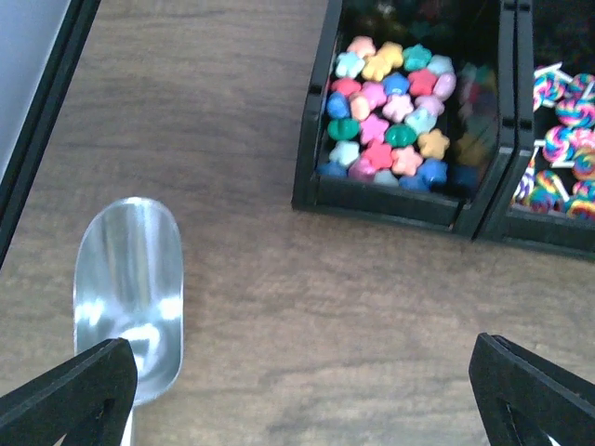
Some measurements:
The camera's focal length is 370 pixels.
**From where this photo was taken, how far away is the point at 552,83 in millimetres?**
Around 293 millimetres.

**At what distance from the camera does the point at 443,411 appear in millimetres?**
Around 233 millimetres.

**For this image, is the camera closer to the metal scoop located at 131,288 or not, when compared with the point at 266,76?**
yep

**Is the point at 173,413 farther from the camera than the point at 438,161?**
nope

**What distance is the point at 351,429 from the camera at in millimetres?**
It's 228 millimetres away.

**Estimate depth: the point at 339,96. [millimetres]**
Roughly 280 millimetres from the viewpoint.

